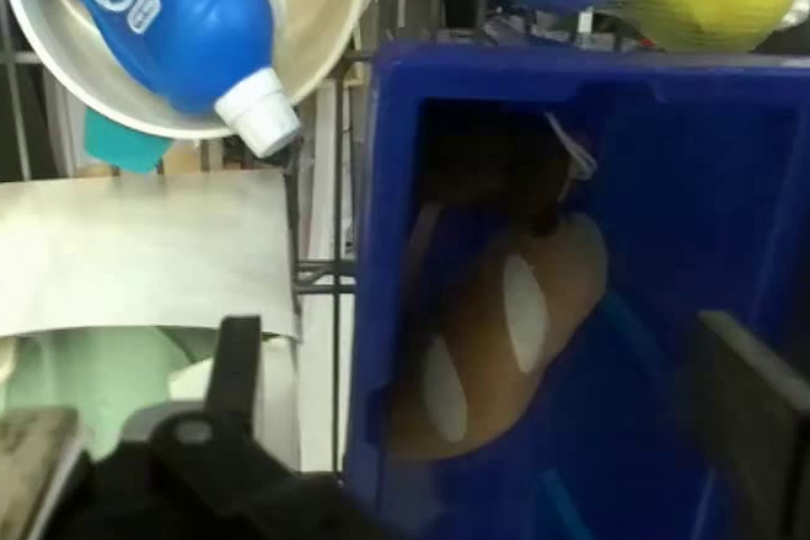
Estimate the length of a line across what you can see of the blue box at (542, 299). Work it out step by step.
Real span ~ 14.4 cm
Opposite edges: (357, 289), (787, 314)
Span in pixels = sqrt((787 - 357)**2 + (314 - 289)**2) = 431 px
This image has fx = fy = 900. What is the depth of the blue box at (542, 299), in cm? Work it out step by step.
Depth = focal length * real span / span in pixels = 900 * 14.4 / 431 = 30.1 cm
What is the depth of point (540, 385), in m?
0.431
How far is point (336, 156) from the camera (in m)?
0.403
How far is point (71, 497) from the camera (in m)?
0.113
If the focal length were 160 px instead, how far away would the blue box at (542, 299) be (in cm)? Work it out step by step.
Depth = focal length * real span / span in pixels = 160 * 14.4 / 431 = 5.3 cm
